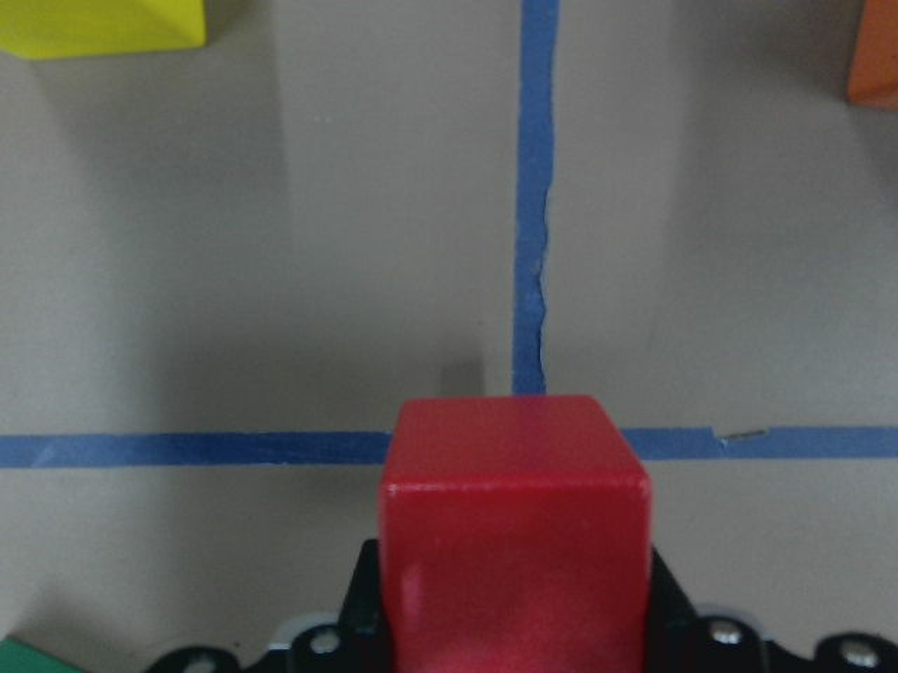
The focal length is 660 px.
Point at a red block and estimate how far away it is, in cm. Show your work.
Location: (515, 498)
Opposite edges: (380, 534), (648, 534)
Apparent size = 648 - 380 = 268 px
True size: about 4.9 cm
Distance from the camera = focal length * true size / apparent size = 660 * 4.9 / 268 = 12.1 cm
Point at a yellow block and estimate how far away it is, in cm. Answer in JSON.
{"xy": [38, 28], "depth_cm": 14.5}
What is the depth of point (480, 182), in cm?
17.8
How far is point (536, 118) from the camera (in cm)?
17.5
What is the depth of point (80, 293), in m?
0.181
